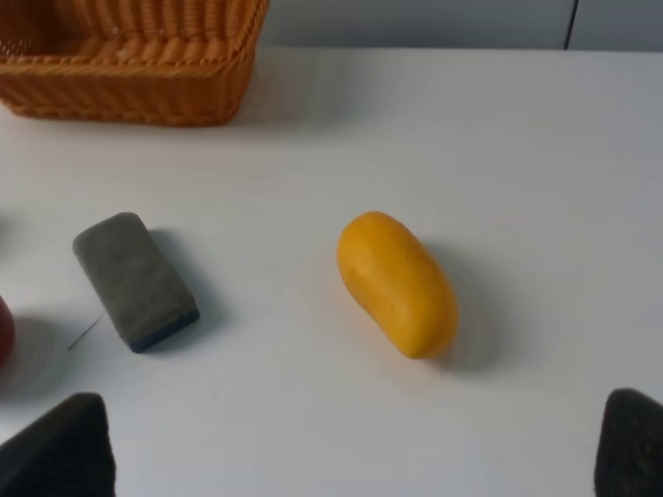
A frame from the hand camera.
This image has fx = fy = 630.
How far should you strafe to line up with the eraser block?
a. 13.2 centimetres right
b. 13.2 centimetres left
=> b.
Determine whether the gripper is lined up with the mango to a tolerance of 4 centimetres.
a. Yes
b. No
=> b.
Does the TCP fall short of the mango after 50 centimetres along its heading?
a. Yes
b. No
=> b.
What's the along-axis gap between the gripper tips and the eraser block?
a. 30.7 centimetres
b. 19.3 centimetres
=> a.
